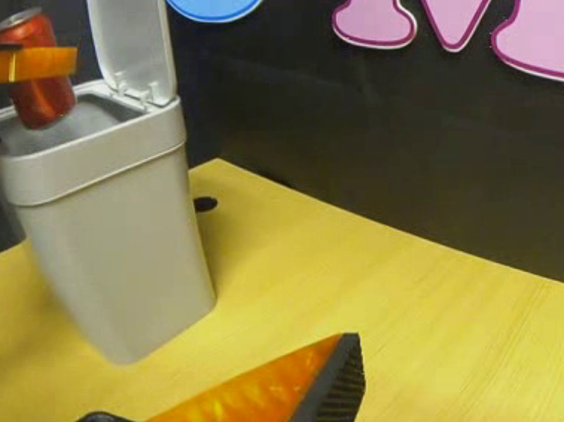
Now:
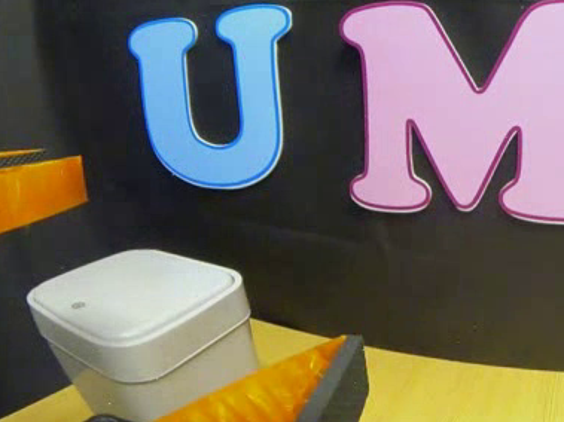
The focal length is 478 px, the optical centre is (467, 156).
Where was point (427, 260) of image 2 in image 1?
[410, 111]
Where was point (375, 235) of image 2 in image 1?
[357, 76]
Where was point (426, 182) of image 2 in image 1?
[411, 13]
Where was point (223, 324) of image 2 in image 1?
[147, 147]
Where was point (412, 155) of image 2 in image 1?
out of view
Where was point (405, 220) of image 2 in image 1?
[387, 59]
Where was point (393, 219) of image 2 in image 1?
[375, 57]
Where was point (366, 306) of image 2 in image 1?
[346, 166]
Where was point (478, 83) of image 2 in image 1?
out of view
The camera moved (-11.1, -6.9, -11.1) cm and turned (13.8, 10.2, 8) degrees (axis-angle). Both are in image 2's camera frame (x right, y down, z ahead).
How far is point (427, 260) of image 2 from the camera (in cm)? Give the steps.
Same point in image 1: (410, 111)
Lens distortion: too large to triangulate
Depth by eye ≈ 64.9 cm
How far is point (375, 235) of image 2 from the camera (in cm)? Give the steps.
Same point in image 1: (357, 76)
Lens distortion: too large to triangulate
Depth by eye ≈ 65.3 cm
